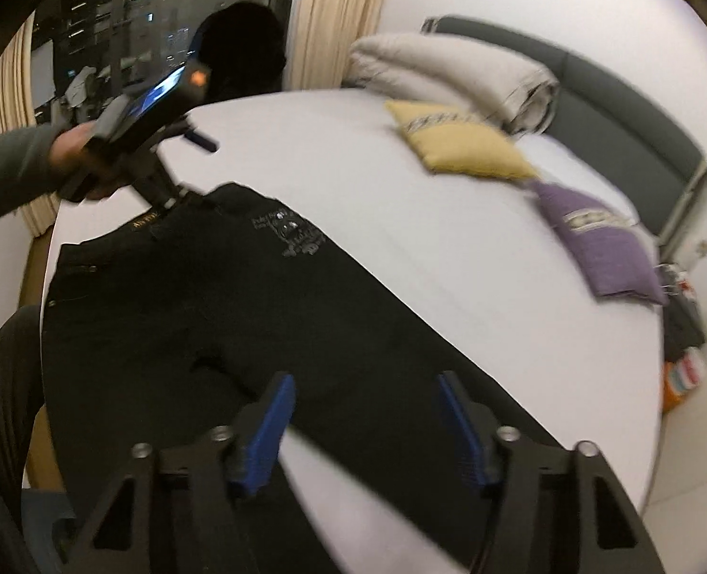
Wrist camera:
Prompt: Is it point (122, 314) or point (423, 91) that's closer to the camera?
Response: Point (122, 314).

Prompt: Give me the range from the camera to point (305, 309). Report lengths in mm. Roughly is fine.
Response: 328 mm.

Prompt: Under 620 mm from the camera, point (203, 112)? Return a boolean.
Response: False

Prompt: Determine whether point (480, 337) is positioned farther from the camera than point (238, 138). Return a boolean.
Response: False

Prompt: Work out how far point (301, 329) is from the camera's viewpoint. Report lengths in mm. Roughly is fine.
Response: 304 mm.

Prompt: Next, the distance between point (301, 329) and point (423, 91). Report lengths in mm. Roughly is fine.
Response: 1319 mm.

Prompt: How far apart are point (122, 314) and point (305, 309) in real space, point to point? Report lengths in mm. Roughly is fine.
Response: 231 mm.

